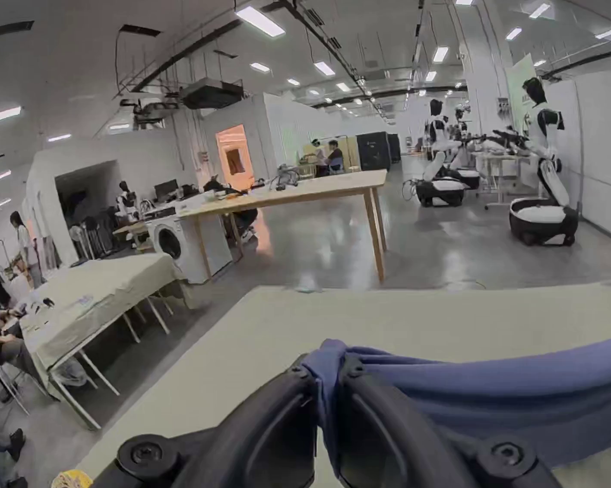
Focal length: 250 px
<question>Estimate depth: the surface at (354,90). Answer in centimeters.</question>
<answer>Approx. 665.5 centimeters.</answer>
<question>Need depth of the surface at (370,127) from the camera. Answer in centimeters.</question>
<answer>Approx. 686.4 centimeters.</answer>
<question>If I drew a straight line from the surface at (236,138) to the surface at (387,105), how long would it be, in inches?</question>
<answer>Approx. 183.7 inches.</answer>
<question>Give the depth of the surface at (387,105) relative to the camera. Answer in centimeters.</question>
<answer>Approx. 645.6 centimeters.</answer>
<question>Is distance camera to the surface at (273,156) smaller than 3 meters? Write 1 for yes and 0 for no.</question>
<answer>0</answer>
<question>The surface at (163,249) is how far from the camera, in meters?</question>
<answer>Approx. 2.353 meters.</answer>
